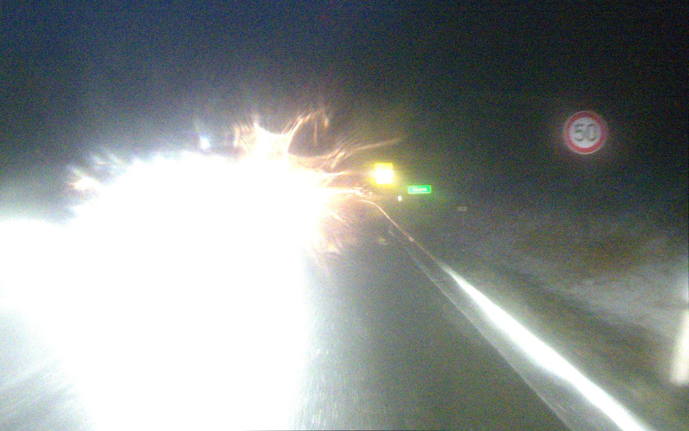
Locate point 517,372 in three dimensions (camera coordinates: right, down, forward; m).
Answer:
(1.48, 1.36, 10.39)

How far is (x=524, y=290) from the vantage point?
1724 cm

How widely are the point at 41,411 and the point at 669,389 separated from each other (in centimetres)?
444

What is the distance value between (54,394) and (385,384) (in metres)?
2.60

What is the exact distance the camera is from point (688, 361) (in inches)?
352

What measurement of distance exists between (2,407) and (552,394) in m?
4.01

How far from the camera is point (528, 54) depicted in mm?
17197

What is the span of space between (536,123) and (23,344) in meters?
8.21

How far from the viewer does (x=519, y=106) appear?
1719 centimetres

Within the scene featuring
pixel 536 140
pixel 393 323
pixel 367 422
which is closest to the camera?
pixel 367 422

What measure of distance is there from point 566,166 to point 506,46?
1.86 metres

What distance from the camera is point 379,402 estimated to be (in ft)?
29.1

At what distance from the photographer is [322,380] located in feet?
32.3

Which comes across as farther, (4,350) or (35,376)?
(4,350)

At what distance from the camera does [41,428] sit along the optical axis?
305 inches

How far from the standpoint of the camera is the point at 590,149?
1706 centimetres

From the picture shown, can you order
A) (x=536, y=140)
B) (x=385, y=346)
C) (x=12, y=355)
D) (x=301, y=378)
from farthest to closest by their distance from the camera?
(x=536, y=140) → (x=385, y=346) → (x=12, y=355) → (x=301, y=378)

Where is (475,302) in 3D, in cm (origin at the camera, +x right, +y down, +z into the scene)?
(184, 126, 1696)

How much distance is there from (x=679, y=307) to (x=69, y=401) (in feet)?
14.7

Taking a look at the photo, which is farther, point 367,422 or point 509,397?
point 509,397

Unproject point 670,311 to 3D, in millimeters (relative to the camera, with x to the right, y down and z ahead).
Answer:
(2401, 725, 8977)

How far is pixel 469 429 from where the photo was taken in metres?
7.85

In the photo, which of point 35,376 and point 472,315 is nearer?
point 35,376
